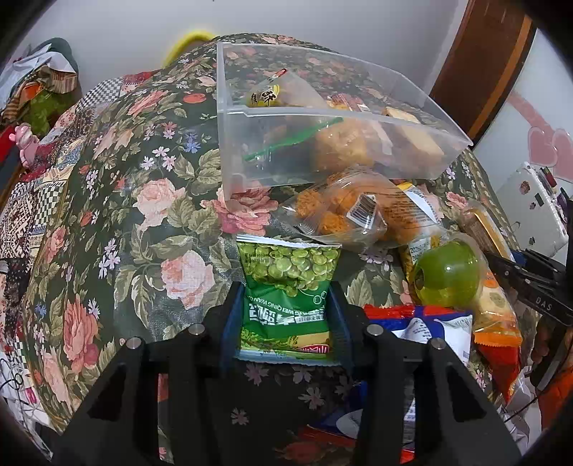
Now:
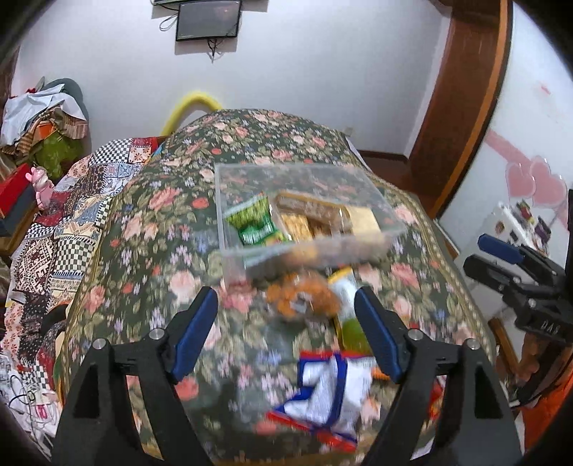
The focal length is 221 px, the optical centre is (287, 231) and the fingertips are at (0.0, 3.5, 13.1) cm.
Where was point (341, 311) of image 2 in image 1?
[418, 233]
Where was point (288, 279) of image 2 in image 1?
[333, 179]
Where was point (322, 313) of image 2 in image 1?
[392, 235]
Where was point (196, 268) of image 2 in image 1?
[180, 173]
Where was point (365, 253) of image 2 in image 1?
[421, 166]
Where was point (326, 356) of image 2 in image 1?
[402, 314]
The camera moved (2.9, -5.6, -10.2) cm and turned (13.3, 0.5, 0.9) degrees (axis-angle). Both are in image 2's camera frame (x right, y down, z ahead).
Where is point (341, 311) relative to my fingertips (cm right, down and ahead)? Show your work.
Same point in image 1: (418, 233)
Lens distortion: too large to triangulate
Depth by eye: about 23.3 cm
Right of the camera: about 6.1 cm
Down from the camera: about 9.0 cm
Offset = (right, down, depth) - fingertips = (6.1, 9.0, 23.3) - (0.0, 3.5, 13.1) = (6.1, 5.5, 10.2) cm
Would closing now pinch that exact spot? no
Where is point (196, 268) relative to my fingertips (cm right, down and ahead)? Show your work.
Same point in image 1: (180, 173)
Lens distortion: too large to triangulate
Depth by eye: about 27.4 cm
Right of the camera: about -12.0 cm
Down from the camera: about 4.8 cm
Offset = (right, down, depth) - fingertips = (-12.0, 4.8, 27.4) - (0.0, 3.5, 13.1) = (-12.0, 1.3, 14.3) cm
Would closing now pinch that exact spot? no
